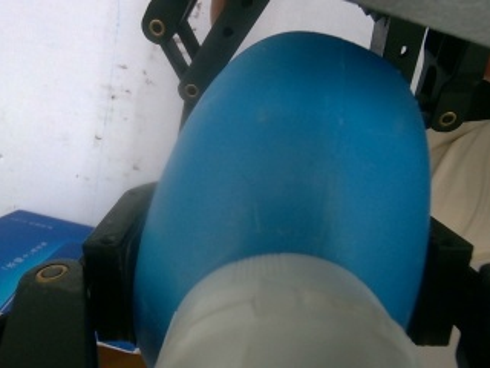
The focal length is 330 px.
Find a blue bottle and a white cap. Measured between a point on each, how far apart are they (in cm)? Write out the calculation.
Blue bottle: at (296, 177), depth ≈ 6.8 cm
White cap: at (280, 310), depth ≈ 5.1 cm
Gap in the image plane ≈ 2.2 cm
Depth gap = 6.8 - 5.1 = 1.7 cm
Total distance = sqrt(gap in the image plane^2 + depth gap^2) = sqrt(2.2^2 + 1.7^2) = 2.8 cm
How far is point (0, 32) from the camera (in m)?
0.336
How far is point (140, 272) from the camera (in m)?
0.078
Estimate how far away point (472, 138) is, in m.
0.459
